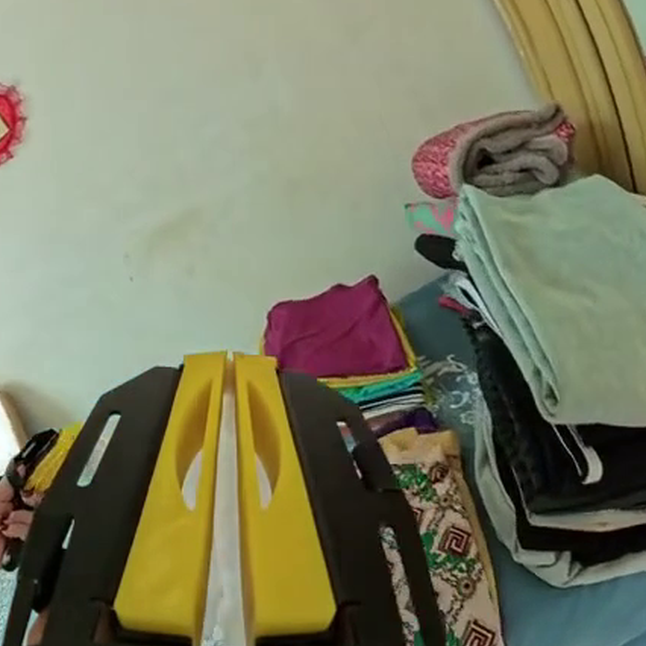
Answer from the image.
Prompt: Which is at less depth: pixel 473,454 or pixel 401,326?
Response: Pixel 473,454.

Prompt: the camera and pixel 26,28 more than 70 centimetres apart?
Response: Yes.

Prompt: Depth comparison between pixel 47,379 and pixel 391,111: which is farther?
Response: Pixel 47,379.

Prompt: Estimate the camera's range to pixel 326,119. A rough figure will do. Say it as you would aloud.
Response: One hundred fifty centimetres.

